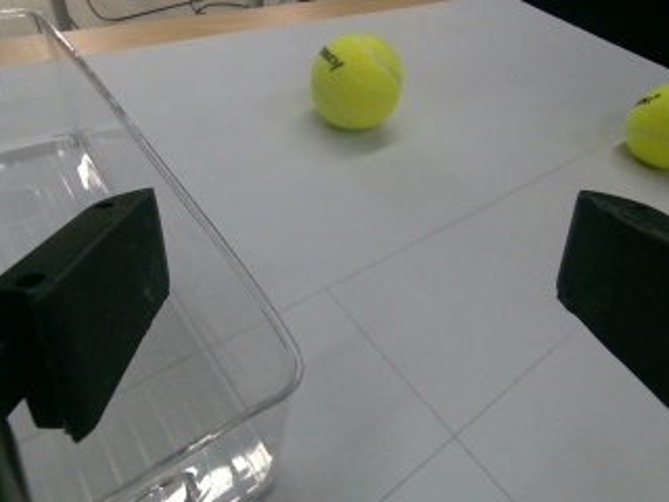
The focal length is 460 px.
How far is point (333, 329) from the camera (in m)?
0.22
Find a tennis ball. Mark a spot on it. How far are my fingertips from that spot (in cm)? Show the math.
Where the fingertips would meet: at (354, 231), depth ≈ 10.8 cm
Tennis ball: at (358, 67), depth ≈ 29.8 cm
Forward = object depth − fingertip depth = 29.8 − 10.8 = 19.0 cm
Right of the fingertips ≈ 1.1 cm
Down from the fingertips ≈ -11.6 cm
Straight-line distance = √(forward² + right² + down²) = √(19.0² + 1.1² + (-11.6)²) = 22.3 cm
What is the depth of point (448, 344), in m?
0.22
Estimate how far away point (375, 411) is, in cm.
19.1
